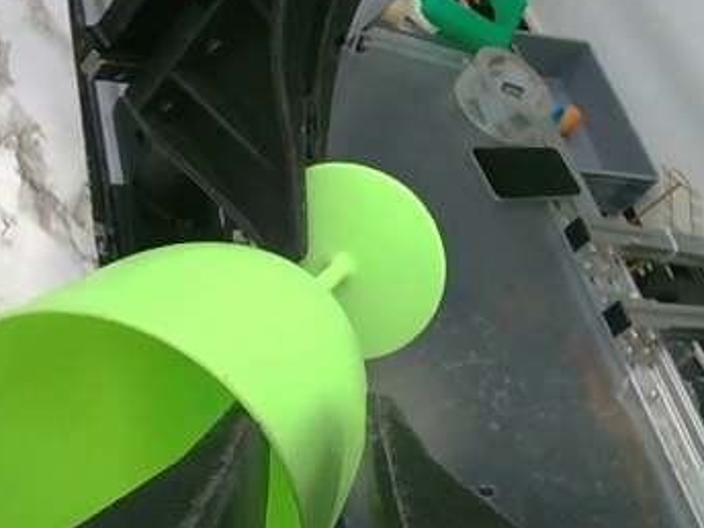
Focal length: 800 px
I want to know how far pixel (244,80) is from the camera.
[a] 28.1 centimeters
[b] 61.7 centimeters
a
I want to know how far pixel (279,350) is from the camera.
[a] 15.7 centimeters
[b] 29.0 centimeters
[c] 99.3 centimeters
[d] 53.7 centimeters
a
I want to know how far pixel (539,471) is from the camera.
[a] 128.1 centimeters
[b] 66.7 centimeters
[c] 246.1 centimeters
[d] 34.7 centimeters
b
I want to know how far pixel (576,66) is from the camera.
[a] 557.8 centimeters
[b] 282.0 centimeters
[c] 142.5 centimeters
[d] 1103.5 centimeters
b
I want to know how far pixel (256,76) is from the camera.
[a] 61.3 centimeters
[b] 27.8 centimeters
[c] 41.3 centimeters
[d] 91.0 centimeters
b
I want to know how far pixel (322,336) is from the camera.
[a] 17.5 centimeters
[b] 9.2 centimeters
a
